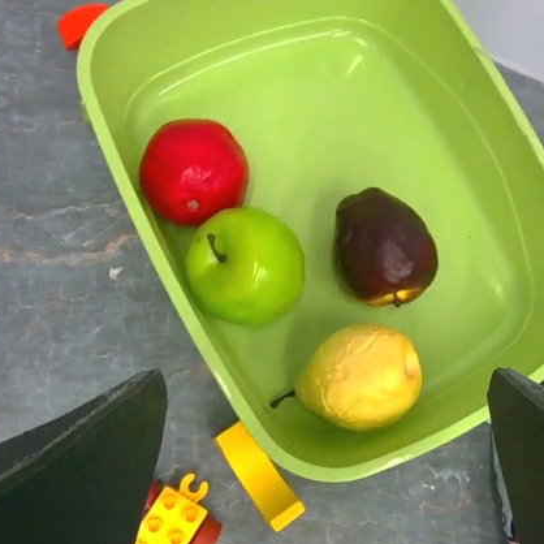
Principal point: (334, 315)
Operator: Taking the camera as the origin, where is the apple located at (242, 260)? Express it as x, y, z in cm along x right, y down, z forward.
Robot: -5.8, -3.4, 35.4
